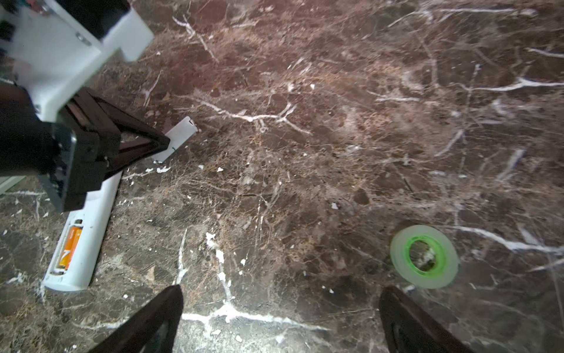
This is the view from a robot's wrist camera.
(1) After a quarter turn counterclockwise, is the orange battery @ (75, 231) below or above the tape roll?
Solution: Below.
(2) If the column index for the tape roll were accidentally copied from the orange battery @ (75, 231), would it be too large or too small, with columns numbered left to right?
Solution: Too small.
